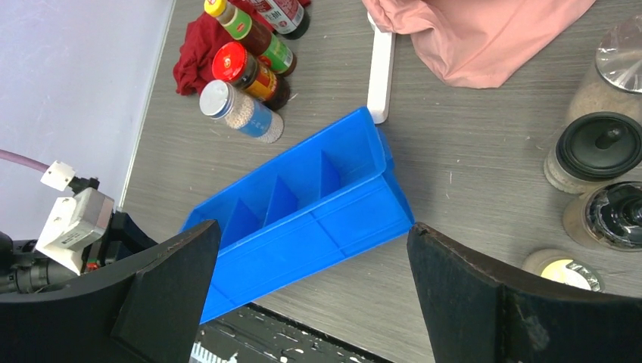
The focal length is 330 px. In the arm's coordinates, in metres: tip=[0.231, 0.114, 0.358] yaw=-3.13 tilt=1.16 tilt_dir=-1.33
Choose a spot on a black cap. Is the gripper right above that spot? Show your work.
Black cap: pixel (598, 150)
Spot straight below the gripper: (430, 249)
Offset right in the picture: about 0.170 m
Offset up in the picture: about 0.079 m
Picture right, in the arm's axes = (cos(yaw), sin(yaw)) = (cos(-3.13), sin(-3.13)) = (-1.000, -0.012)
Picture up, in the arm's axes = (-sin(yaw), cos(yaw)) = (0.012, -1.000)
Move = offset right * picture right + offset up * picture up = 0.170 * (-1.000, -0.012) + 0.079 * (0.012, -1.000) = (-0.169, -0.081) m
Target = tip + move = (0.231, 0.114) + (-0.169, -0.081) = (0.062, 0.033) m
Length of the move = sqrt((-0.169)^2 + (-0.081)^2) = 0.187 m
Lined up (within 0.02 m)? 0.187 >= 0.02, so no
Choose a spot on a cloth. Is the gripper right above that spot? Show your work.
Cloth: pixel (478, 38)
Spot straight below the gripper: (430, 249)
Offset right in the picture: about 0.091 m
Offset up in the picture: about 0.282 m
Picture right, in the arm's axes = (cos(yaw), sin(yaw)) = (cos(-3.13), sin(-3.13)) = (-1.000, -0.012)
Picture up, in the arm's axes = (-sin(yaw), cos(yaw)) = (0.012, -1.000)
Move = offset right * picture right + offset up * picture up = 0.091 * (-1.000, -0.012) + 0.282 * (0.012, -1.000) = (-0.088, -0.283) m
Target = tip + move = (0.231, 0.114) + (-0.088, -0.283) = (0.143, -0.169) m
Length of the move = sqrt((-0.088)^2 + (-0.283)^2) = 0.296 m
Lined up (within 0.02 m)? 0.296 >= 0.02, so no
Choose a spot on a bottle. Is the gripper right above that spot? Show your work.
Bottle: pixel (248, 32)
Spot straight below the gripper: (430, 249)
Offset right in the picture: about -0.221 m
Offset up in the picture: about 0.330 m
Picture right, in the arm's axes = (cos(yaw), sin(yaw)) = (cos(-3.13), sin(-3.13)) = (-1.000, -0.012)
Picture up, in the arm's axes = (-sin(yaw), cos(yaw)) = (0.012, -1.000)
Move = offset right * picture right + offset up * picture up = -0.221 * (-1.000, -0.012) + 0.330 * (0.012, -1.000) = (0.225, -0.327) m
Target = tip + move = (0.231, 0.114) + (0.225, -0.327) = (0.456, -0.213) m
Length of the move = sqrt(0.225^2 + (-0.327)^2) = 0.397 m
Lined up (within 0.02 m)? 0.397 >= 0.02, so no
